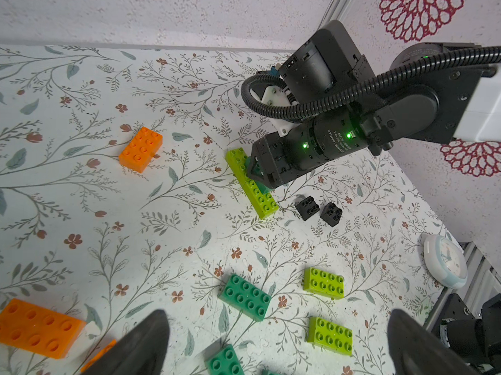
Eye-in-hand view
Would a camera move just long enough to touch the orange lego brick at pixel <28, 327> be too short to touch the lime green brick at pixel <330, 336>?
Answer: yes
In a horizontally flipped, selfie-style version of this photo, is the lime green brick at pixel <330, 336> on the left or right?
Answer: left
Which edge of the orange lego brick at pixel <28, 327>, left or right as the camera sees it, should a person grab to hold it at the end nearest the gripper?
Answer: right
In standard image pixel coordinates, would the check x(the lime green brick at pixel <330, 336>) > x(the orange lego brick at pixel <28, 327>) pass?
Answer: yes
